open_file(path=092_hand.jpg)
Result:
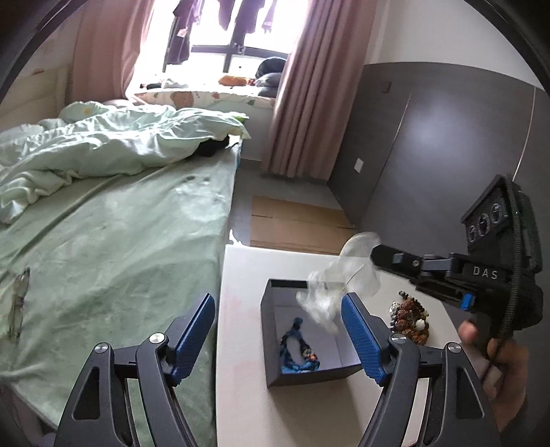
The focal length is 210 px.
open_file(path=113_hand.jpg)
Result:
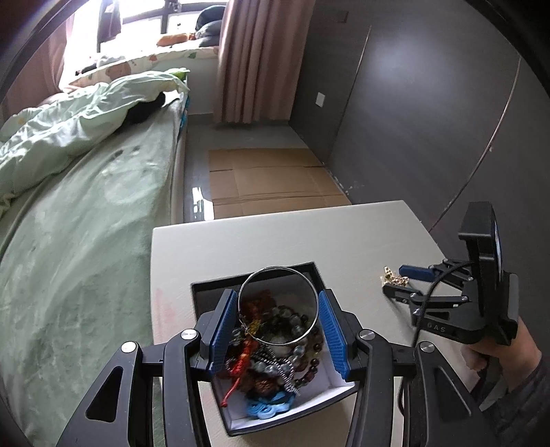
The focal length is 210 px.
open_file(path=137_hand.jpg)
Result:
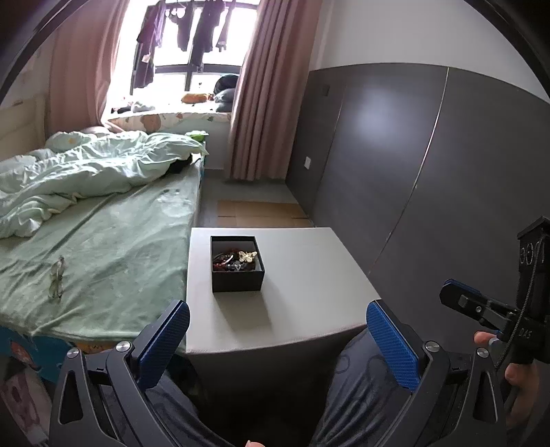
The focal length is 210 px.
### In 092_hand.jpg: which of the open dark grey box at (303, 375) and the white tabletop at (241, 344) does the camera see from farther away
The white tabletop

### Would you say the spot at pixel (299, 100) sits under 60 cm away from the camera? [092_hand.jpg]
No

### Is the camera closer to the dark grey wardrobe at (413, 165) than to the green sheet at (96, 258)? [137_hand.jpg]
No

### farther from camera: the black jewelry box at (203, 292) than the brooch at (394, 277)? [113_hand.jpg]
No

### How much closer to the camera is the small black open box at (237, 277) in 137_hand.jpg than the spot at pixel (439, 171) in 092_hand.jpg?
26.4 cm

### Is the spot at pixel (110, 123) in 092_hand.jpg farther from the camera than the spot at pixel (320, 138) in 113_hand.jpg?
No

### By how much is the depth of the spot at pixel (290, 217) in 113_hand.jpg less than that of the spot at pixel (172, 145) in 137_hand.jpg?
53.7 cm

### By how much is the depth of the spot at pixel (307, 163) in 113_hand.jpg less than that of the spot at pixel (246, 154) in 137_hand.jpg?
49.7 cm

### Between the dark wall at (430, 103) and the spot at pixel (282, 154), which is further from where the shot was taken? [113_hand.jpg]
The spot at pixel (282, 154)

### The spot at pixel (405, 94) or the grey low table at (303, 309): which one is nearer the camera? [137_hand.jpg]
The grey low table at (303, 309)

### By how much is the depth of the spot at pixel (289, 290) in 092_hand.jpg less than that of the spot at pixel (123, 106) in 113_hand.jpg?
10.8 cm

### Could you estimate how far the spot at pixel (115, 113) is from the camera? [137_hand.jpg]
Around 140.6 cm

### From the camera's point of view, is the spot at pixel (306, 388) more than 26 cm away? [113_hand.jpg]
No

